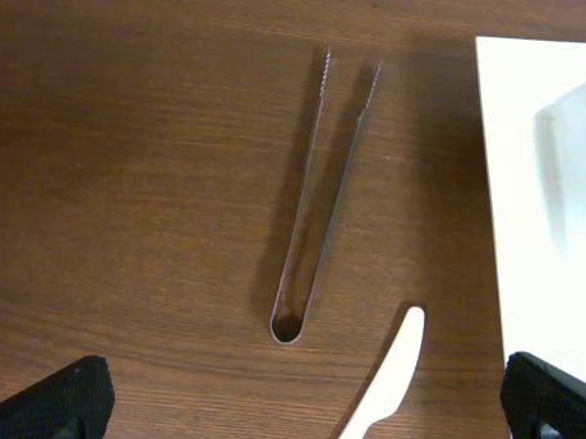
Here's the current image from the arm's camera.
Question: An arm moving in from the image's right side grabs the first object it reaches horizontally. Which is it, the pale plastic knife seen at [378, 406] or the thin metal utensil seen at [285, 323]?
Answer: the pale plastic knife

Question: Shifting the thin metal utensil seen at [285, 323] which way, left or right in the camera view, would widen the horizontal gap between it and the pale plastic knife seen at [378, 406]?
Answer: left

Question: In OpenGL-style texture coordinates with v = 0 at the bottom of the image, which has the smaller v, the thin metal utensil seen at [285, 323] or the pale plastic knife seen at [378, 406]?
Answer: the pale plastic knife

